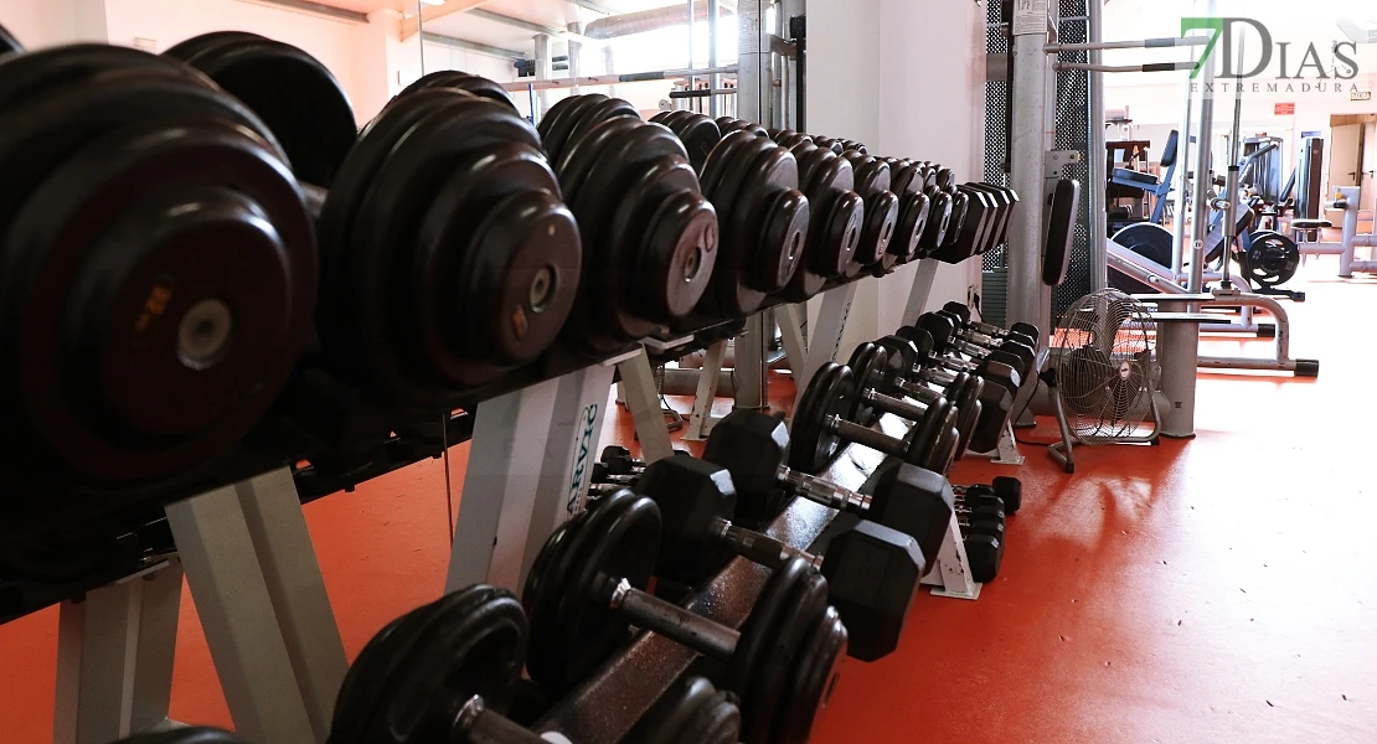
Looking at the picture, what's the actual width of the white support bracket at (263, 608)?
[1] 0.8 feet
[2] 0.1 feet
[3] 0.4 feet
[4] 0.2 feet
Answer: [3]
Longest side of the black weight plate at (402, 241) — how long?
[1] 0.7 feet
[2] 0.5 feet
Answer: [1]
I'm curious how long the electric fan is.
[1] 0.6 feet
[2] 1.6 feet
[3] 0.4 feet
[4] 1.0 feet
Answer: [2]
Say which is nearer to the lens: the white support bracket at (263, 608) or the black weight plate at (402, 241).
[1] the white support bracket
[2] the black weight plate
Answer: [2]
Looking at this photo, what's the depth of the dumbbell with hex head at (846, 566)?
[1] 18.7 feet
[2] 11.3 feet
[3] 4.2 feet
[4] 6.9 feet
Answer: [3]
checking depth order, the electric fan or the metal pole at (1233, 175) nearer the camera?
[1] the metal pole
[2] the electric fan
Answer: [2]
